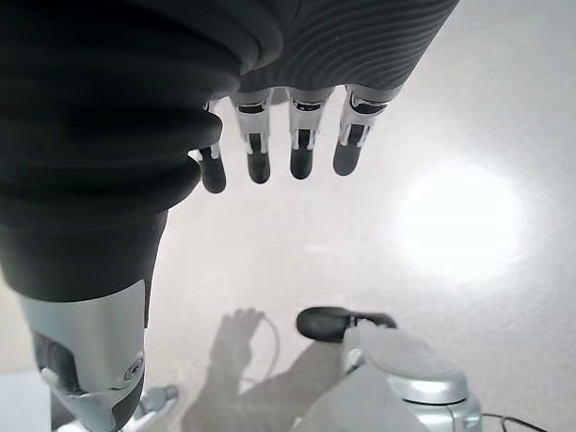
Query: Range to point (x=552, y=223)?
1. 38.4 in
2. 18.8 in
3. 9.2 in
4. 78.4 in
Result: 2
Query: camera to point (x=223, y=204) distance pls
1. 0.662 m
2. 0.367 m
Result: 1
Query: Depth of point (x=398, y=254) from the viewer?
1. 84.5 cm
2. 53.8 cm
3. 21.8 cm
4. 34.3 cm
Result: 2
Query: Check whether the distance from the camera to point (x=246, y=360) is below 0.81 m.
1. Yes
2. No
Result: 1
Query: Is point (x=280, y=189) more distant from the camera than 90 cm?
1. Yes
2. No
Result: 2
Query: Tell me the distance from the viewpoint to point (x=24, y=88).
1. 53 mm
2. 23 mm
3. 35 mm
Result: 3
